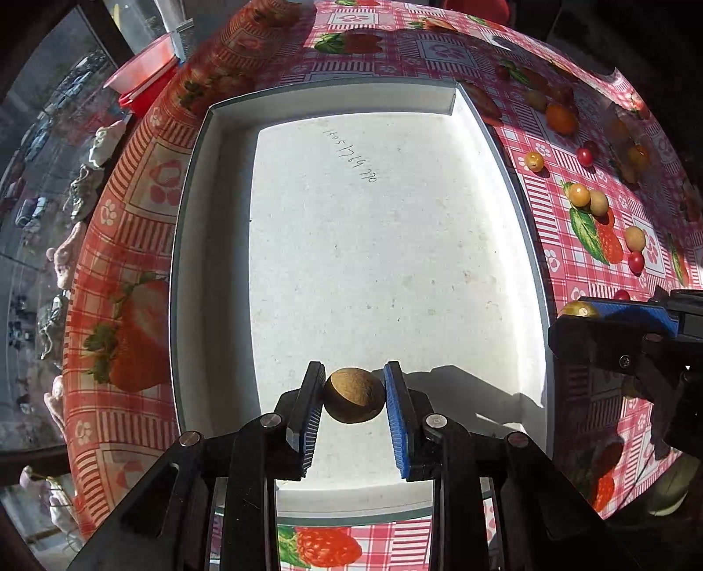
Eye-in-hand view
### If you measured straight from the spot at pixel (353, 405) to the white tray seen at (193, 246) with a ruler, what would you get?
roughly 5.4 inches

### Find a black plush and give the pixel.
No black plush in view, so I can't say.

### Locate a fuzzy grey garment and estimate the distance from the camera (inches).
There isn't a fuzzy grey garment in this view.

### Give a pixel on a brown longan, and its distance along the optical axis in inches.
(354, 395), 4.1 inches

